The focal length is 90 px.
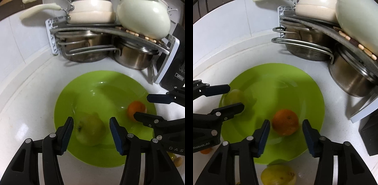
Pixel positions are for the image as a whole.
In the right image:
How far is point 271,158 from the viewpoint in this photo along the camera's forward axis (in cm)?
10.5

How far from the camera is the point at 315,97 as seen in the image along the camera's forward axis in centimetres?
16.4

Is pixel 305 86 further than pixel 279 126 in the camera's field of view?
Yes

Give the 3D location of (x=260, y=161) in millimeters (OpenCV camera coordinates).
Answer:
(-39, 105, 99)

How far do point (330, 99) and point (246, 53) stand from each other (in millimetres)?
339

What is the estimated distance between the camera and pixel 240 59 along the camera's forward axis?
0.931ft

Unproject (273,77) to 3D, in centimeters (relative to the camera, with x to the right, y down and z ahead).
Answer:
(-3.0, -3.6, 21.1)

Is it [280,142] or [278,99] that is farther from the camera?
[278,99]

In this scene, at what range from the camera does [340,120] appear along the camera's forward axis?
0.153m

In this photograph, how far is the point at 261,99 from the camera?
18.1cm

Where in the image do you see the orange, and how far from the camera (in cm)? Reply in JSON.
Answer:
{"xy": [285, 122], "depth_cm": 12.1}

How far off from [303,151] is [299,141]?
0.063 ft

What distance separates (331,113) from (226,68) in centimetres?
35.3

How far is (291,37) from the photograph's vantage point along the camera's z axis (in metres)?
0.215

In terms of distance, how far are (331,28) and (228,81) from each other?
0.298 metres

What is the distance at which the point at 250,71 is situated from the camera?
21.2 centimetres

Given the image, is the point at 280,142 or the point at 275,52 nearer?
the point at 280,142

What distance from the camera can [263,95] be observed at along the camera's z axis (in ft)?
0.612
